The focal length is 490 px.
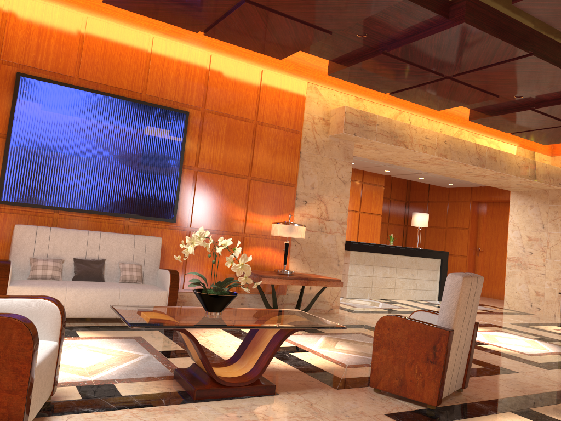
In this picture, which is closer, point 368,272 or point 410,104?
point 410,104

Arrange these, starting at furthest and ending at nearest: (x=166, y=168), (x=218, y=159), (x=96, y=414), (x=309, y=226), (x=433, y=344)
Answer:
1. (x=309, y=226)
2. (x=218, y=159)
3. (x=166, y=168)
4. (x=433, y=344)
5. (x=96, y=414)

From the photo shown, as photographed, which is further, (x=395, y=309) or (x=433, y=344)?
(x=395, y=309)

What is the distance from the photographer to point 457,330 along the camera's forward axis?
11.5ft

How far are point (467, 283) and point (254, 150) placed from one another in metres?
3.97

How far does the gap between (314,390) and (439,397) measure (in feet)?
2.86

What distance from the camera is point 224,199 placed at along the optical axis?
6615 millimetres

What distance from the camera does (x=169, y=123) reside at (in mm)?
6189

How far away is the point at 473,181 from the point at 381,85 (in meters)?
5.10

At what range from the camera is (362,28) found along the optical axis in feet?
16.9

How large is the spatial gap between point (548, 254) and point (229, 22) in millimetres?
8987

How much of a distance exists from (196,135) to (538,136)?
5942 millimetres

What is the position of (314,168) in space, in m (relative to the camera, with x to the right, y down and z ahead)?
(0.53, -0.35, 7.47)

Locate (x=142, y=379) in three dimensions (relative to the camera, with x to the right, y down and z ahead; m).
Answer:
(-0.97, 1.32, 3.41)

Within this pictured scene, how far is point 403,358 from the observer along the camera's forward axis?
3.53 m

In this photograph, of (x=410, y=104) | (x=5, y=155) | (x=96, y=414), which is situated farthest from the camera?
(x=410, y=104)

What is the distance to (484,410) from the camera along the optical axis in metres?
3.52

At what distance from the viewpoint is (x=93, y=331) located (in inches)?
184

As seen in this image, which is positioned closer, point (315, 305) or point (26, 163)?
point (26, 163)

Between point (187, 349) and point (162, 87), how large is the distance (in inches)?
147

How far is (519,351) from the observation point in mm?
5938

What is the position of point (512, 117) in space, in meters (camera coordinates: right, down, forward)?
(3.58, -1.13, 7.49)

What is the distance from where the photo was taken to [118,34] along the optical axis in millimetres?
5939
